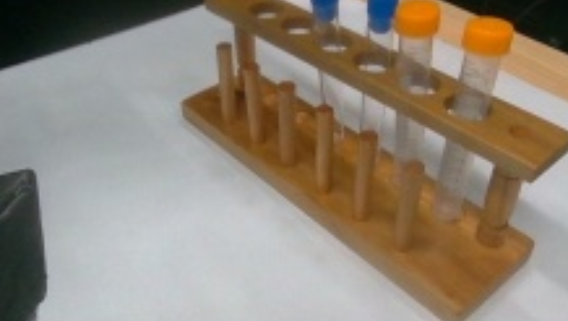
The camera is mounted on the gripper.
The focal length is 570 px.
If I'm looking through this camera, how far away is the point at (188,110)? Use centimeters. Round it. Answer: 41
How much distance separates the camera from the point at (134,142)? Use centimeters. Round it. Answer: 40
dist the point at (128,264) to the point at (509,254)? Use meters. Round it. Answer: 0.20
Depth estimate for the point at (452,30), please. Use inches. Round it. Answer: 22
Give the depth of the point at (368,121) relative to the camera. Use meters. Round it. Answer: 0.34
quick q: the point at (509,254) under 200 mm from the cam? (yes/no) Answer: No
